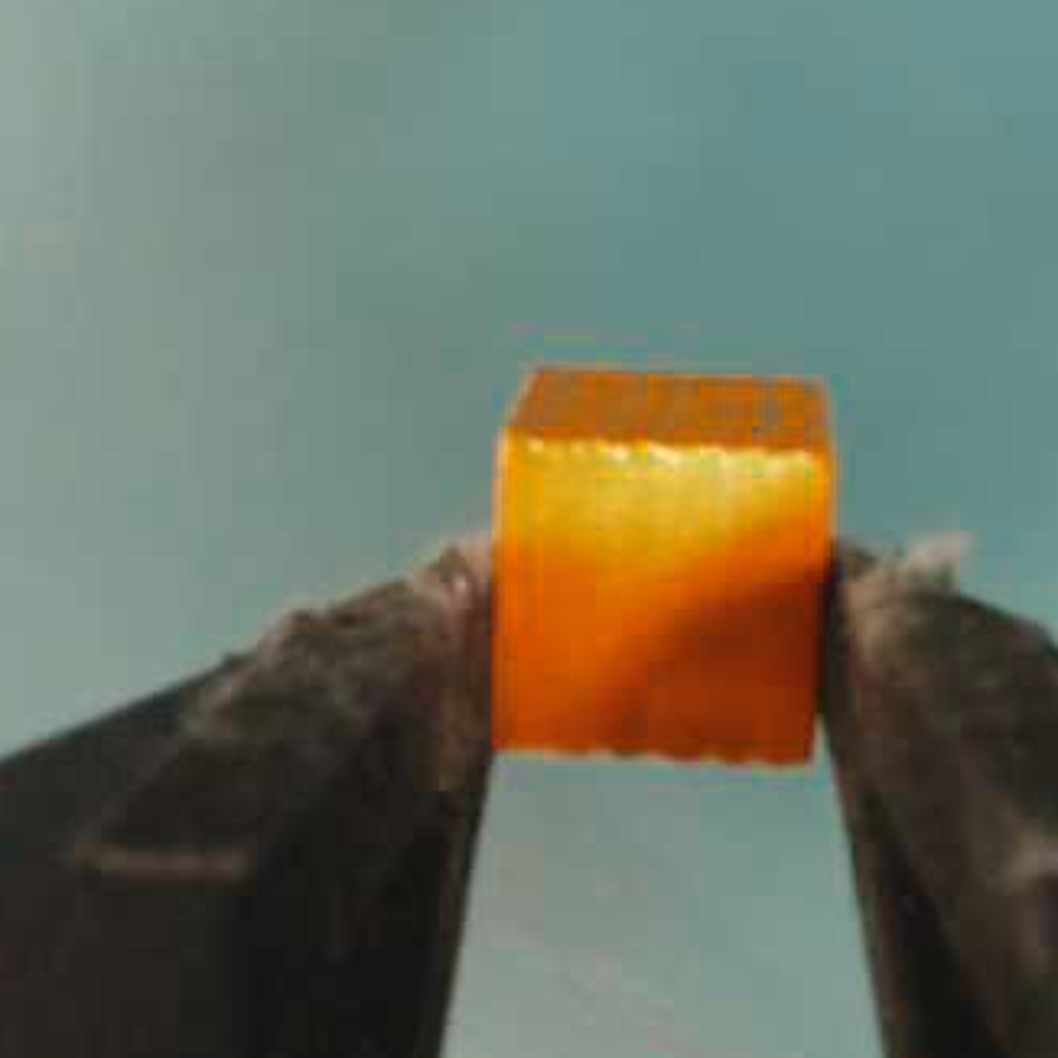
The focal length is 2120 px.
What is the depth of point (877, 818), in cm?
13.2
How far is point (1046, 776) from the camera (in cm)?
10.3
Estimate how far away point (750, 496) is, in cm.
14.3
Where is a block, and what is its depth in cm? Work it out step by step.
Pixel: (662, 564)
Edges: (652, 757), (671, 377)
Size in pixels = sqrt((671 - 652)**2 + (757 - 377)**2) = 380 px
Actual size ~ 2.8 cm
Distance = focal length * actual size / size in pixels = 2120 * 2.8 / 380 = 15.6 cm
